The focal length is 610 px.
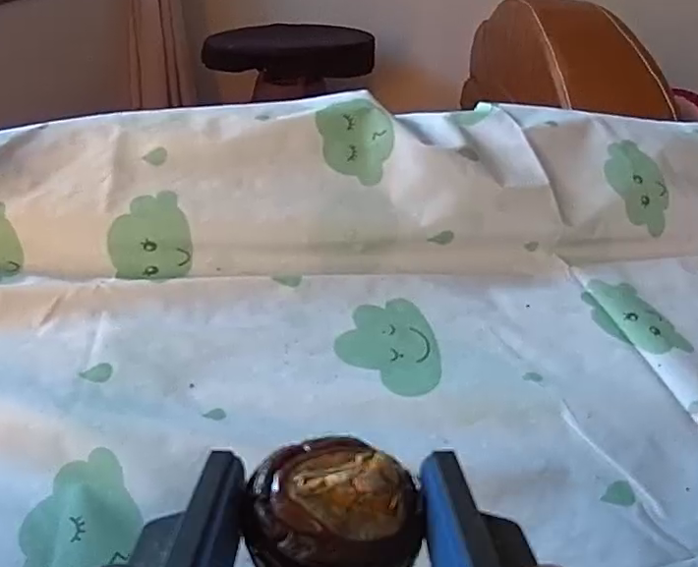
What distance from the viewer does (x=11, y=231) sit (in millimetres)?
277

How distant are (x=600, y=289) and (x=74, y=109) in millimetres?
1897

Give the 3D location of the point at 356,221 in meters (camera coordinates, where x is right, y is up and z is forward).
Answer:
(0.004, 0.031, 0.305)

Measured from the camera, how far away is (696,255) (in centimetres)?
33.4

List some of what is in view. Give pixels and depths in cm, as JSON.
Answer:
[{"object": "dark round fruit", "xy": [331, 527], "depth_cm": 10.0}]

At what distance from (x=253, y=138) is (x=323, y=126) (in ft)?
0.133

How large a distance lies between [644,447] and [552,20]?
1.288 m

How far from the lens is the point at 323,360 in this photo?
24.5 cm

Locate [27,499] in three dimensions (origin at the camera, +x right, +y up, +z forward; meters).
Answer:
(-0.106, -0.070, 0.169)

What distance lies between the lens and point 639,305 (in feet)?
0.932

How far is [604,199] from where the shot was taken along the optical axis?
0.330m

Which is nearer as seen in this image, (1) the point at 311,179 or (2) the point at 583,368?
(2) the point at 583,368

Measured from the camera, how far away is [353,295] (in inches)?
11.16

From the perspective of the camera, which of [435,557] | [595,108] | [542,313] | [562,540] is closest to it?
[435,557]

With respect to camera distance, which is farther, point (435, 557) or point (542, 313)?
point (542, 313)

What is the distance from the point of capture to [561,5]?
1.301 meters

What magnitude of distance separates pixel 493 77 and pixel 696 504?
5.595 feet

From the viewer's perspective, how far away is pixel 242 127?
0.320 metres
